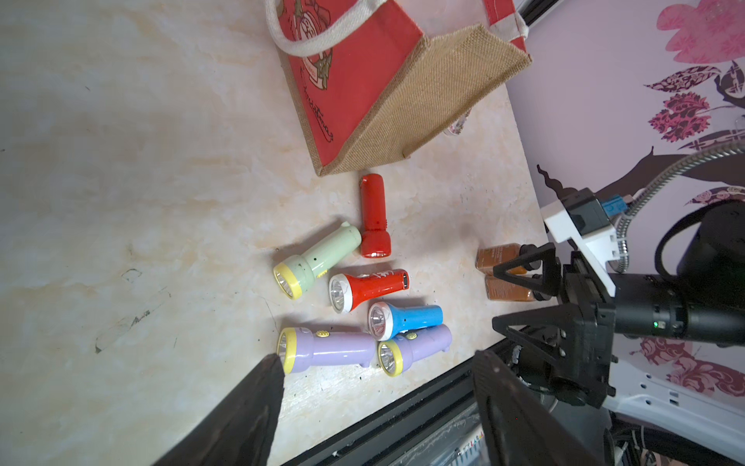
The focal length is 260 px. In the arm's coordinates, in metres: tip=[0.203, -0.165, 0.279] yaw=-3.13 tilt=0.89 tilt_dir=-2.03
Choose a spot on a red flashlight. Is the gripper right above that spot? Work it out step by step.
Red flashlight: pixel (376, 238)
Spot straight below the gripper: (268, 329)
Error right in the picture ≈ 0.128 m
Error up in the picture ≈ 0.113 m
Picture right, in the arm's axes = (cos(yaw), sin(yaw)) = (cos(-3.13), sin(-3.13)) = (-1.000, -0.012)
Picture up, in the arm's axes = (-sin(yaw), cos(yaw)) = (0.012, -1.000)
Move = error right × picture right + error up × picture up = 0.128 × (-1.000, -0.012) + 0.113 × (0.012, -1.000) = (-0.127, -0.115) m
Goal = tip + move = (0.203, -0.165) + (-0.127, -0.115) = (0.076, -0.280) m
Length of the move = √((-0.127)² + (-0.115)²) = 0.171 m
Lined up (within 0.02 m)? 0.171 ≥ 0.02, so no
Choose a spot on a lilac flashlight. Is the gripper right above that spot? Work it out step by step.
Lilac flashlight: pixel (306, 348)
Spot straight below the gripper: (268, 329)
Error right in the picture ≈ 0.037 m
Error up in the picture ≈ -0.018 m
Picture right, in the arm's axes = (cos(yaw), sin(yaw)) = (cos(-3.13), sin(-3.13)) = (-1.000, -0.012)
Picture up, in the arm's axes = (-sin(yaw), cos(yaw)) = (0.012, -1.000)
Move = error right × picture right + error up × picture up = 0.037 × (-1.000, -0.012) + (-0.018) × (0.012, -1.000) = (-0.037, 0.018) m
Goal = tip + move = (0.203, -0.165) + (-0.037, 0.018) = (0.166, -0.147) m
Length of the move = √((-0.037)² + 0.018²) = 0.041 m
Lined up (within 0.02 m)? 0.041 ≥ 0.02, so no
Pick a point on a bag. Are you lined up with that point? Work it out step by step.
Bag: pixel (381, 83)
Spot straight below the gripper: (268, 329)
Error right in the picture ≈ 0.052 m
Error up in the picture ≈ 0.212 m
Picture right, in the arm's axes = (cos(yaw), sin(yaw)) = (cos(-3.13), sin(-3.13)) = (-1.000, -0.012)
Picture up, in the arm's axes = (-sin(yaw), cos(yaw)) = (0.012, -1.000)
Move = error right × picture right + error up × picture up = 0.052 × (-1.000, -0.012) + 0.212 × (0.012, -1.000) = (-0.049, -0.213) m
Goal = tip + move = (0.203, -0.165) + (-0.049, -0.213) = (0.154, -0.378) m
Length of the move = √((-0.049)² + (-0.213)²) = 0.219 m
Lined up (within 0.02 m)? 0.219 ≥ 0.02, so no
